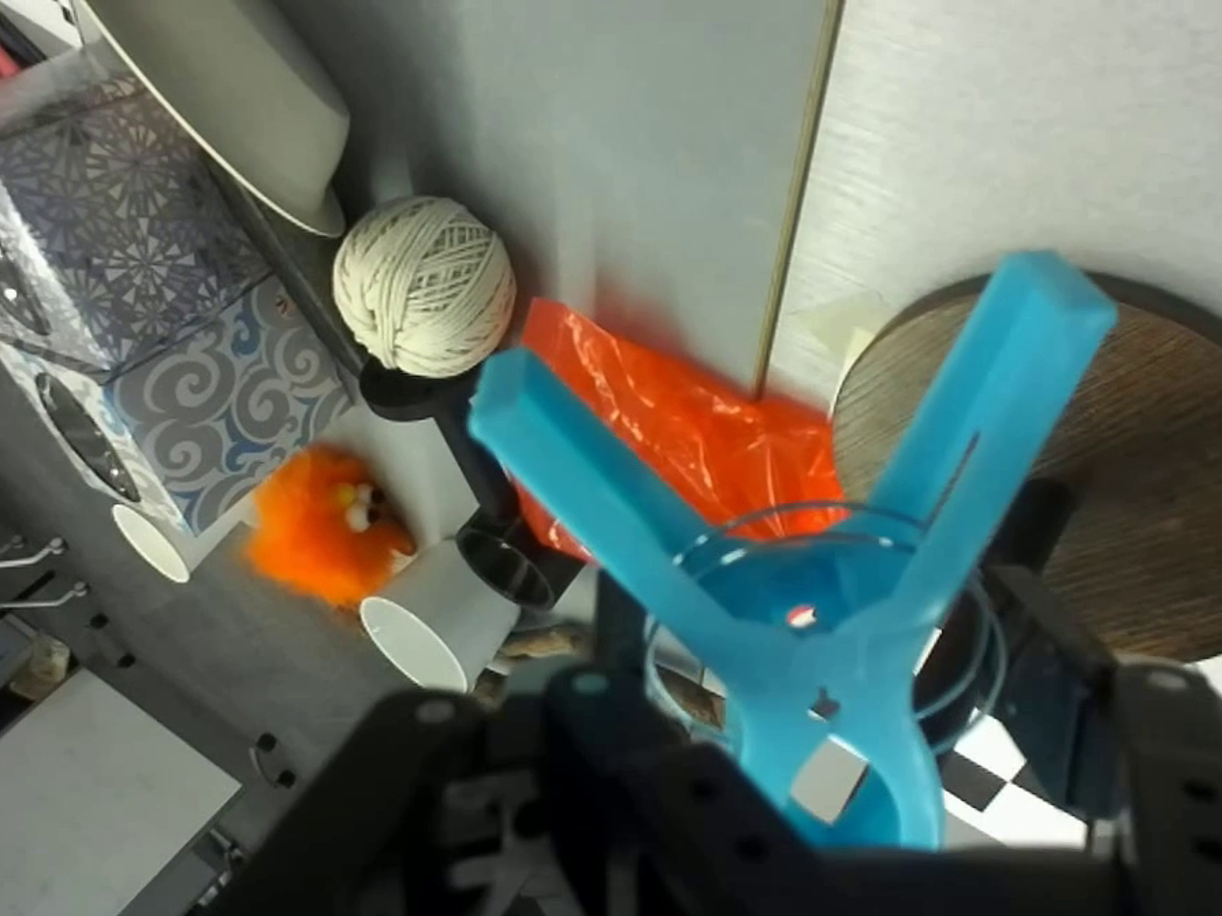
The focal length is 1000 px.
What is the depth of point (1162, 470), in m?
0.32
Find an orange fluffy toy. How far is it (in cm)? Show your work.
Pixel: (334, 544)
Edges: (275, 580), (374, 485)
Size in pixels = √((374 − 275)² + (580 − 485)²) = 137 px
True size ≈ 9.5 cm
Depth = focal length × true size ÷ size in pixels = 1000 × 9.5 ÷ 137 = 69.3 cm
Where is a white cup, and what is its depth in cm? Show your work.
Pixel: (436, 617)
Edges: (395, 575), (485, 665)
Size in pixels = √((485 − 395)² + (665 − 575)²) = 127 px
True size ≈ 8.2 cm
Depth = focal length × true size ÷ size in pixels = 1000 × 8.2 ÷ 127 = 64.6 cm
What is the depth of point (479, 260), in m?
0.42
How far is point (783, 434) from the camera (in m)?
0.42
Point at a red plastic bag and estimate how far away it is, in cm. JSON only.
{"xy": [734, 449], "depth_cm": 43.2}
